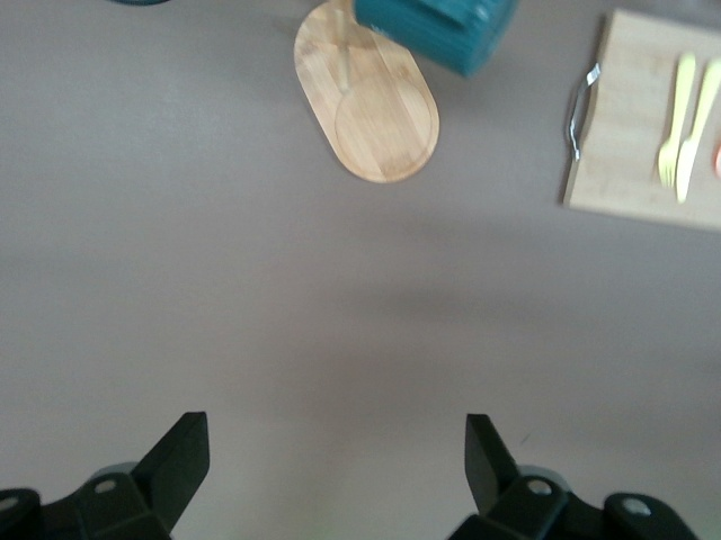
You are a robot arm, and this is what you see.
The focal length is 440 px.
Query: Along the viewing direction, how far away is pixel (x=58, y=72), in mm?
Result: 487
Query: Check which of pixel (x=34, y=438) and pixel (x=632, y=363) is farther from the camera.
Result: pixel (x=632, y=363)
Query: Pixel (x=395, y=462) is how far from the camera, in mm?
Result: 653
Query: depth of pixel (x=301, y=469)
[mm]
Result: 636
Query: Estimate the camera's range to pixel (x=390, y=352). [mm]
Result: 612
Query: How far back from the lens is pixel (x=444, y=368), in mm?
Result: 627
